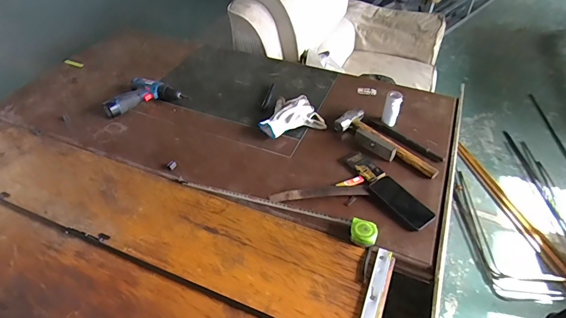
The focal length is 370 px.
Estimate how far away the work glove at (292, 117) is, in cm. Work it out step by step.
Endpoints: (259, 128), (321, 116)
True span ≈ 18.9 cm
Apparent span = √((321 - 259)² + (128 - 116)²) = 63 px
Distance from the camera = focal length · true span / apparent span = 370 · 18.9 / 63 = 111.0 cm
